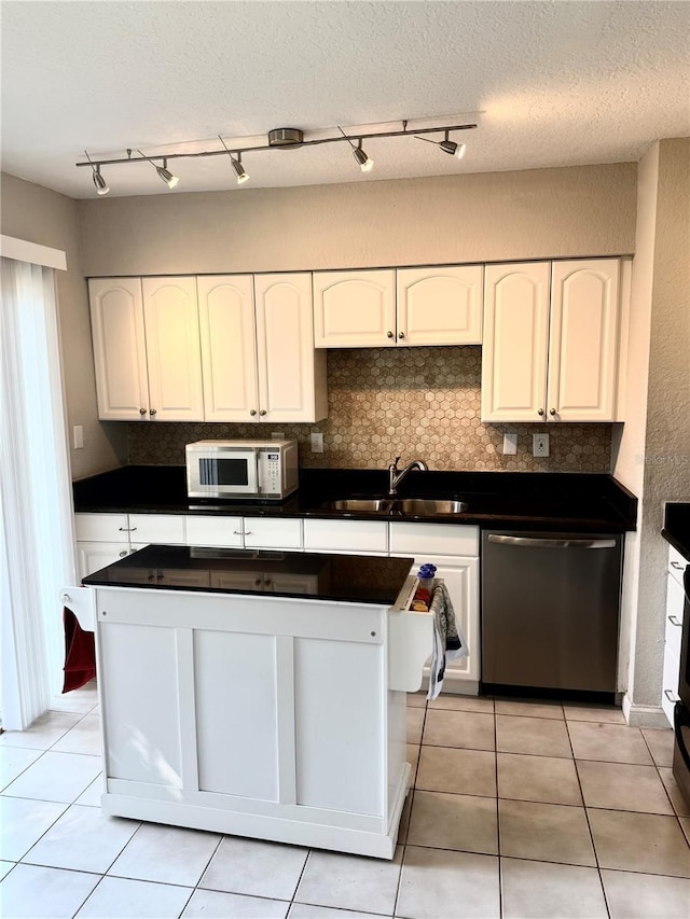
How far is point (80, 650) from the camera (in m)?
2.508
